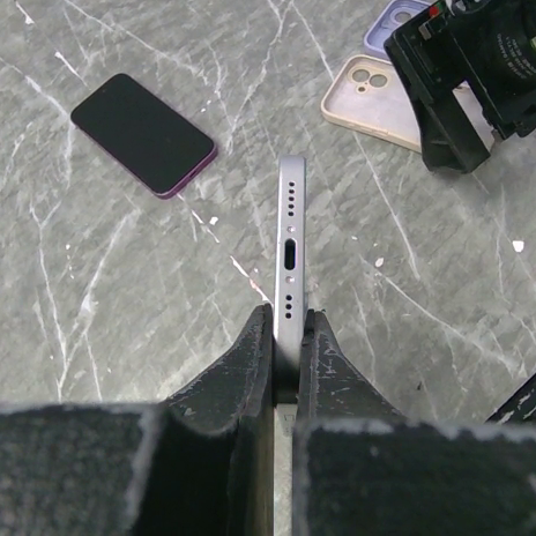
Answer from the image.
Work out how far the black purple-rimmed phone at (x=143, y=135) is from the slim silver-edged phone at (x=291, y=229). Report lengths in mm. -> 370 millimetres
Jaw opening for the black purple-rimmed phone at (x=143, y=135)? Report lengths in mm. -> 70 millimetres
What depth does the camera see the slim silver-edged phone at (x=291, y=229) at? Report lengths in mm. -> 131 millimetres
